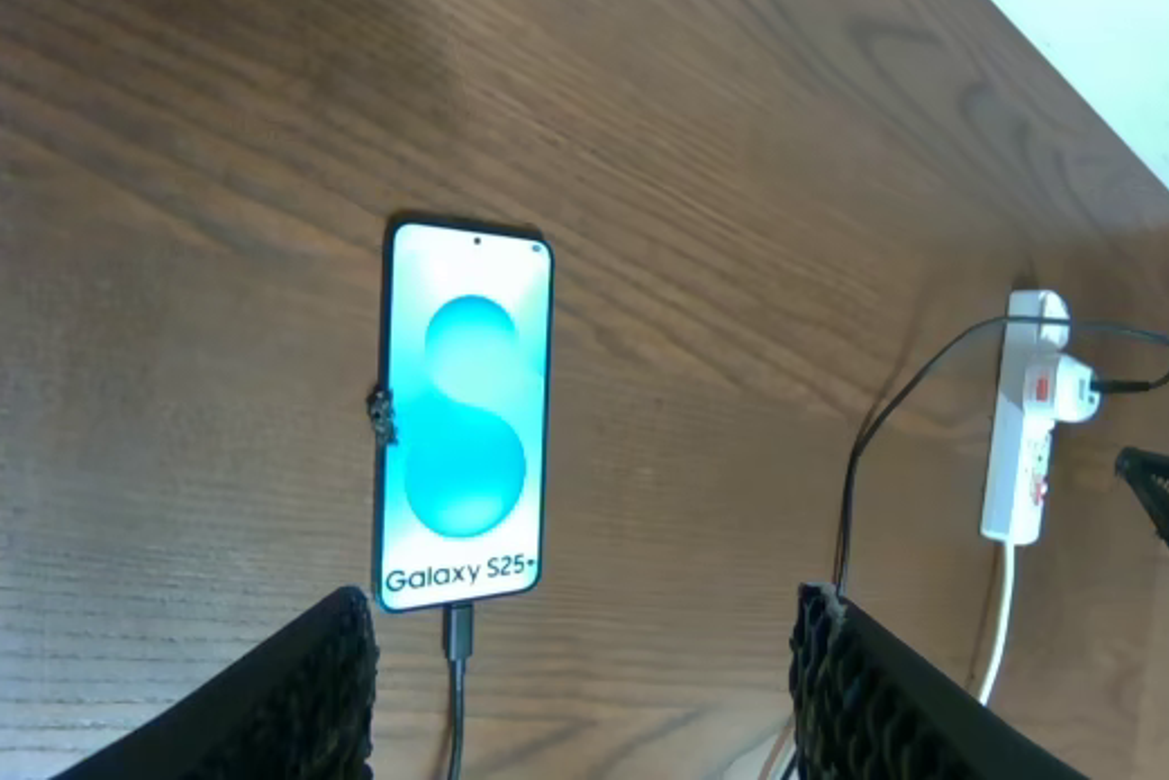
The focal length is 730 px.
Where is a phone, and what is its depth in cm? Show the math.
Pixel: (468, 270)
Edges: (456, 601), (469, 221)
Span in the image = √((469 - 456)² + (601 - 221)²) = 380 px
True span ≈ 15.9 cm
Depth = focal length · true span / span in the image = 730 · 15.9 / 380 = 30.5 cm
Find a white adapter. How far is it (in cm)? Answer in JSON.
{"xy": [1044, 385], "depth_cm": 55.4}
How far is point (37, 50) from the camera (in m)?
0.223
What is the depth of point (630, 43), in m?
0.359
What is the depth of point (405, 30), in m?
0.292
